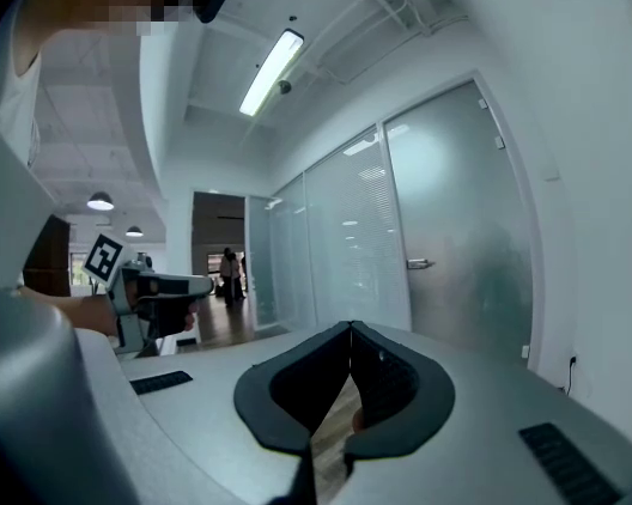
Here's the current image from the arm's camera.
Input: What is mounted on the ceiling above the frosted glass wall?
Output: A bright, long rectangular light is on the ceiling above the frosted glass.
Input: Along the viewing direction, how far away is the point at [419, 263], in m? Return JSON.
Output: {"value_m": 1.17}
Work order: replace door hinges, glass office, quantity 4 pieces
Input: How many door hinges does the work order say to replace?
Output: The work order says to replace 4 pieces.
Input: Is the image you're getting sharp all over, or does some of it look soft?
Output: Some of it looks soft, especially the background beyond the open doorway.
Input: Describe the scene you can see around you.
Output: You are in an indoor space with white walls, frosted glass panels and an open doorway leading to another area. Dark gripper jaws are in the foreground, and on the left someone's arm is next to a handheld device with a black-and-white square marker. Figures are visible in the distance through the doorway.
